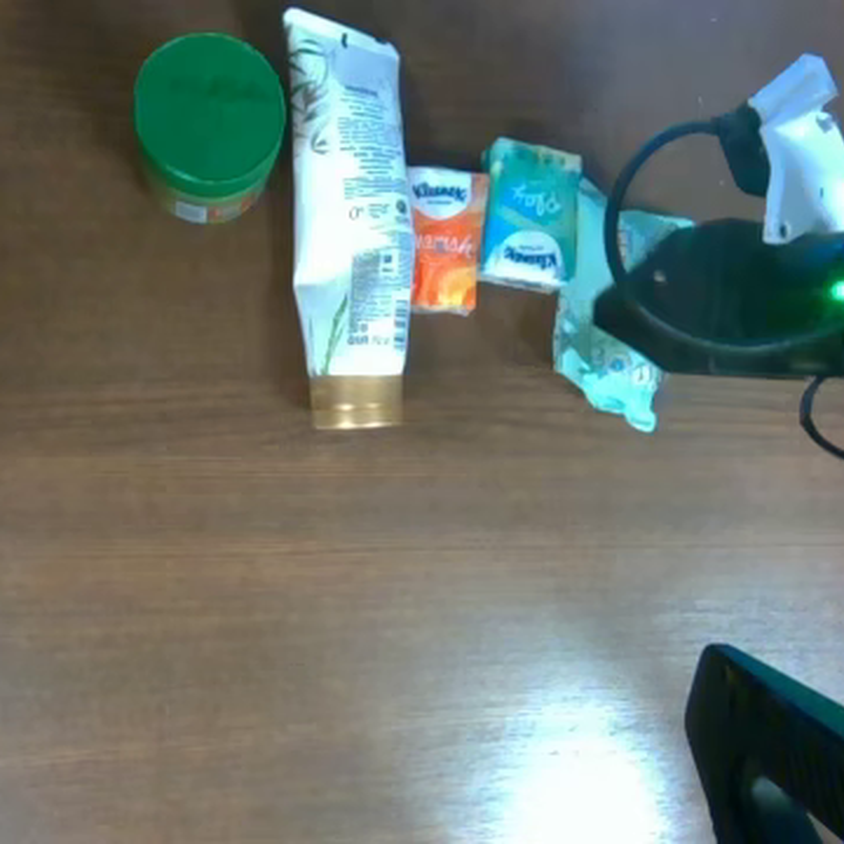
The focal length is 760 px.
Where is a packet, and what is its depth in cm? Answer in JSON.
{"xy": [448, 191], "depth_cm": 40.6}
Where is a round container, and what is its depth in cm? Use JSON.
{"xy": [209, 94], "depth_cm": 32.8}
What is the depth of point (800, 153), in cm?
31.6
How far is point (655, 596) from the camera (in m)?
0.462
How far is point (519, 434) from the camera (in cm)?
44.5
